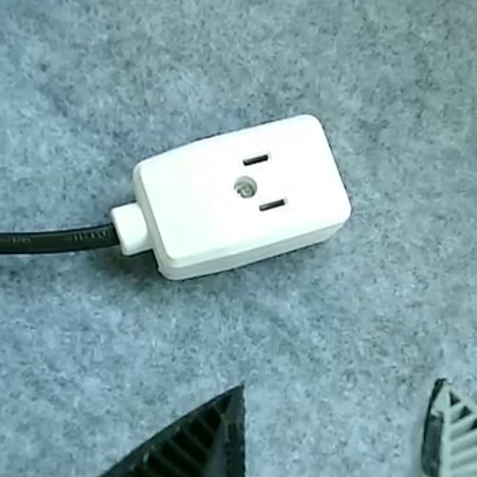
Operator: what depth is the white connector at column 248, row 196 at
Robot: 152 mm.
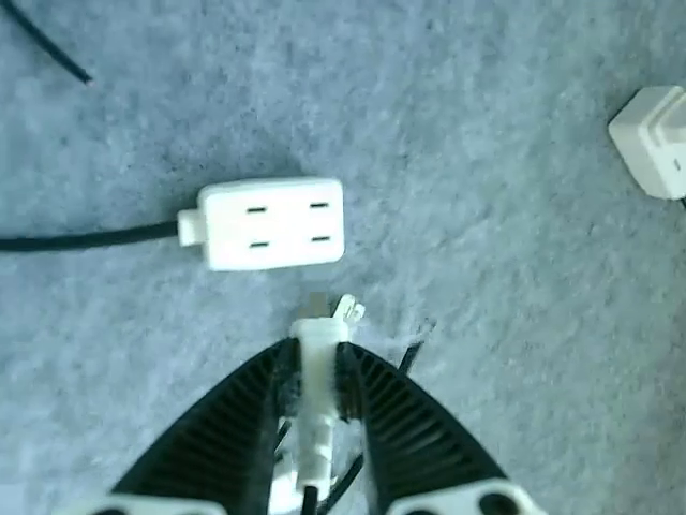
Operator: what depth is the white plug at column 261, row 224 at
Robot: 166 mm.
